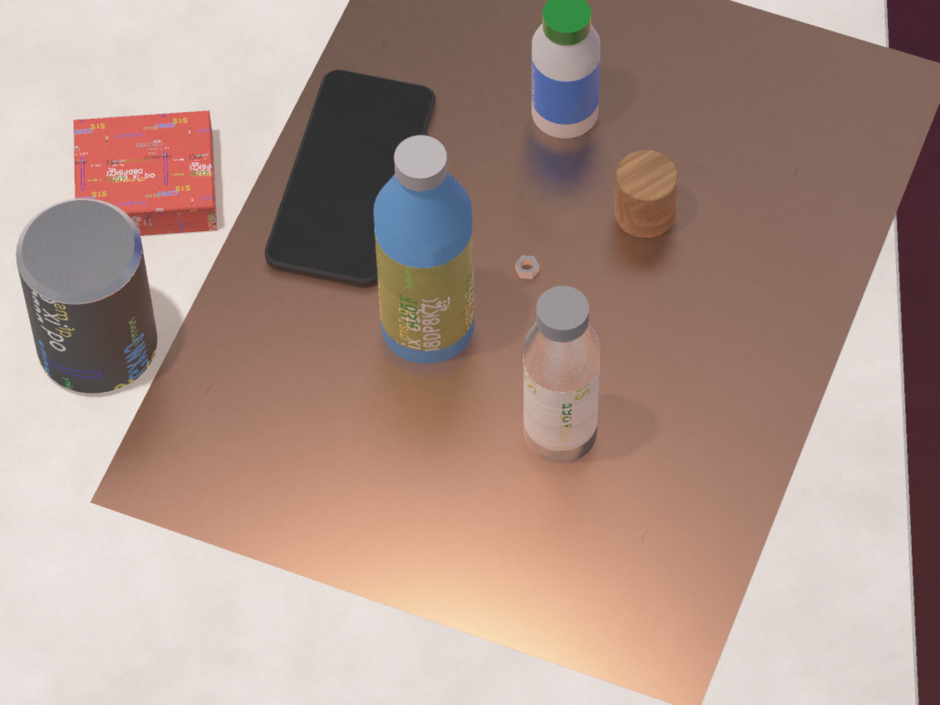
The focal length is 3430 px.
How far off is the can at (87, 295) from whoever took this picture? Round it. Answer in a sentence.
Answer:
Along the camera's viewing axis, the can at (87, 295) is 2.0 m out.
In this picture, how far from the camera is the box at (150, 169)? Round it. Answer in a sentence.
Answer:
Measured from the camera, the box at (150, 169) is 2.1 m away.
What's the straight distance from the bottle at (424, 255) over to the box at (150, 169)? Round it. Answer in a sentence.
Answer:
Taking depth into account, the bottle at (424, 255) and the box at (150, 169) are 0.2 m apart.
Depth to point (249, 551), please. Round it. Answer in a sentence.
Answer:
Point (249, 551) is at a depth of 2.0 m.
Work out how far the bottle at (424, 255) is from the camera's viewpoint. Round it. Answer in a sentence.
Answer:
Along the camera's viewing axis, the bottle at (424, 255) is 2.0 m out.
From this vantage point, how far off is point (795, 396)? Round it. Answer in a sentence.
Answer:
The z-distance from the camera to point (795, 396) is 2.1 m.
